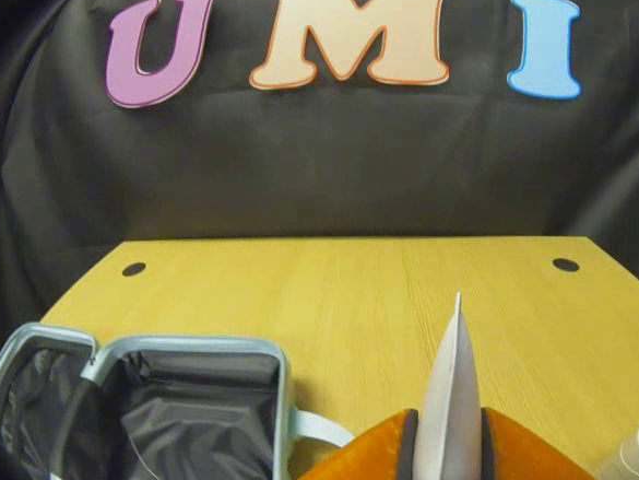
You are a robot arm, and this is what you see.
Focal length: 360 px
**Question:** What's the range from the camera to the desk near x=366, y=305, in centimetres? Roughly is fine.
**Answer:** 49 cm.

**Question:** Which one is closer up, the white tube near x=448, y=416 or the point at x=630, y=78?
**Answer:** The white tube near x=448, y=416.

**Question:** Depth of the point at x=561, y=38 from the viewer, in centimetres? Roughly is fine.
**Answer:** 47 cm.

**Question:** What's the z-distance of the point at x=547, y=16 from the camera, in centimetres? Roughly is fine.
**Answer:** 45 cm.

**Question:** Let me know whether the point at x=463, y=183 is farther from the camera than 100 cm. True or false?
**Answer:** False.

